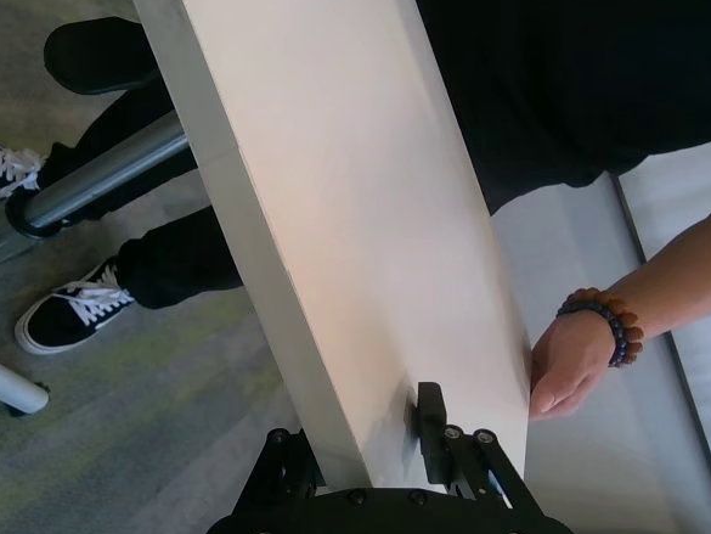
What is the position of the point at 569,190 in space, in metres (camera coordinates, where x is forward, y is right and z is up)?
(1.256, 0.557, 0.200)

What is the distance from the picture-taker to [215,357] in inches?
47.34

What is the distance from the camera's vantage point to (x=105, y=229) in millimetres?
1021

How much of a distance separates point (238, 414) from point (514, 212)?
0.907 meters

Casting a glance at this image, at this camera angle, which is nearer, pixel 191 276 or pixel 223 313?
pixel 191 276

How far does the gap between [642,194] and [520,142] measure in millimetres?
833

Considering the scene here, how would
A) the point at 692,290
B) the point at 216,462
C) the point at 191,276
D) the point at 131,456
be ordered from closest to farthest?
1. the point at 692,290
2. the point at 191,276
3. the point at 131,456
4. the point at 216,462

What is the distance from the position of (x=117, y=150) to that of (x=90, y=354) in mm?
672

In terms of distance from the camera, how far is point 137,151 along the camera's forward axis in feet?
1.213

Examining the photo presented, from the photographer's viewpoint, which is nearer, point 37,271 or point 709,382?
point 37,271

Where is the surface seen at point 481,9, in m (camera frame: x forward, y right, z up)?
(0.476, 0.125, 0.256)

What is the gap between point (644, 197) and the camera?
3.892 ft

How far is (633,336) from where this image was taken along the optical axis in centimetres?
43.8

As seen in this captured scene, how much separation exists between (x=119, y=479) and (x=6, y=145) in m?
0.666

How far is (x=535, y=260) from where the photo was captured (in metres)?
1.329

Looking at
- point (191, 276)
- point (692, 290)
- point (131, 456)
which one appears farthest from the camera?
point (131, 456)

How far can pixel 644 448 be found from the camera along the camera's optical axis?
4.359ft

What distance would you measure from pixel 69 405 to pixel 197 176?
0.719 meters

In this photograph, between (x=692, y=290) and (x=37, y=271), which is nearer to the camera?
(x=692, y=290)

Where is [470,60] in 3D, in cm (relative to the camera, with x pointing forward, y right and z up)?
(50.3, 12.1, 21.7)

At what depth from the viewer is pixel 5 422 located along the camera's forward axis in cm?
74.7

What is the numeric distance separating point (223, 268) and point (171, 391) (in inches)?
16.93

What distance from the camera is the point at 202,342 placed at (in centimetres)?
117.9
